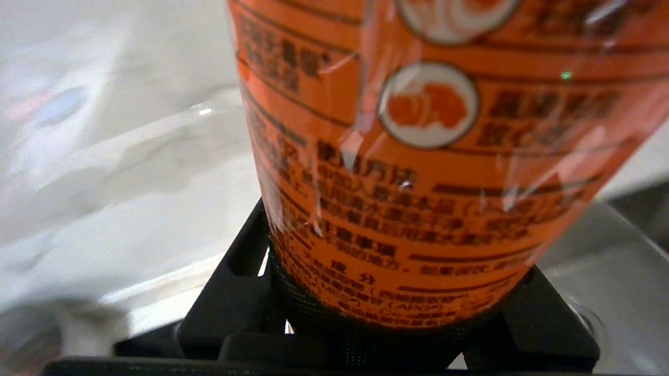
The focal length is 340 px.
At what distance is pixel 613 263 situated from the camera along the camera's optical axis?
64.6cm

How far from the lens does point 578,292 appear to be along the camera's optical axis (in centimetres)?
63.2

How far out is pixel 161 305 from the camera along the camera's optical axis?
514 millimetres

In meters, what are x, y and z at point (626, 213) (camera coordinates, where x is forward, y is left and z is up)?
(0.554, -0.480, -0.037)

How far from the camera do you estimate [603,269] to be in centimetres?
64.6

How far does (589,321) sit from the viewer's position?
58.9cm

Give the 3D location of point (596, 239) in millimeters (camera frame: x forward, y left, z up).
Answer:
(604, -469, -88)

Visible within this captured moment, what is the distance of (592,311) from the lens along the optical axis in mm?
605

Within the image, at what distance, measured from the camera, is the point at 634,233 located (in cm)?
60.6

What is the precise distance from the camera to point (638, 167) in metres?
0.538
